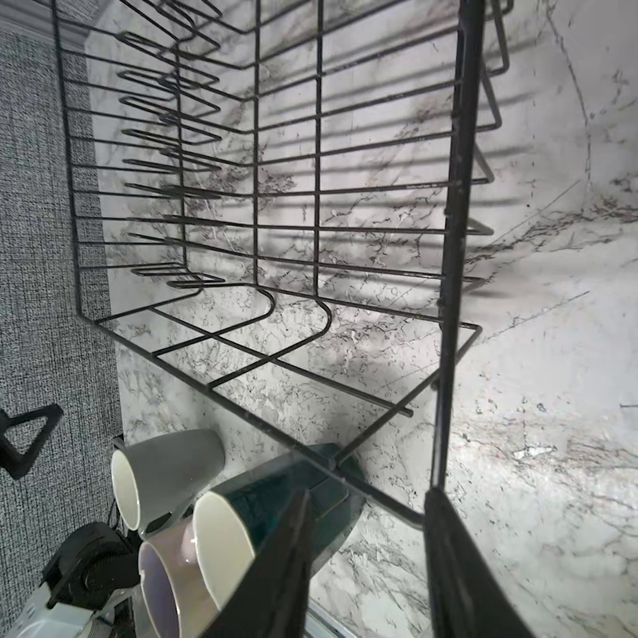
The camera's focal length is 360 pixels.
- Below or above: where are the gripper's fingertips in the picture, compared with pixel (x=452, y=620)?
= Above.
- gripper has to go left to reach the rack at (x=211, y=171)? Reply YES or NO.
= YES.
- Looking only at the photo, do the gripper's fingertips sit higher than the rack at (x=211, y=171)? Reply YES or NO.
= NO.
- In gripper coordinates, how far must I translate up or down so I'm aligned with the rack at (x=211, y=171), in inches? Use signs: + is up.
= 1.3
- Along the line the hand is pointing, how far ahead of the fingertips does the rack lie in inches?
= 14.5
